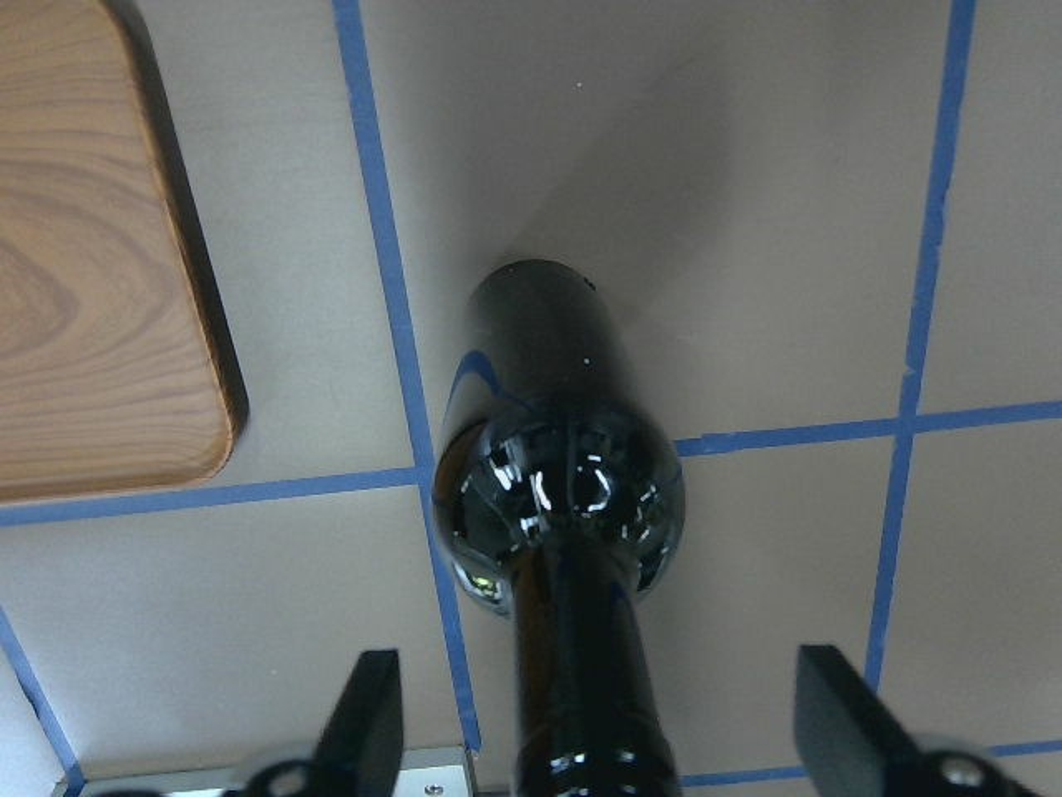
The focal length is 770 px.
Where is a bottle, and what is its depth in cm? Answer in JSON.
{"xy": [558, 493], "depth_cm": 19.2}
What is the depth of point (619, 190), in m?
0.330
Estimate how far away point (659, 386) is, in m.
0.370
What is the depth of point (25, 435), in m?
0.365
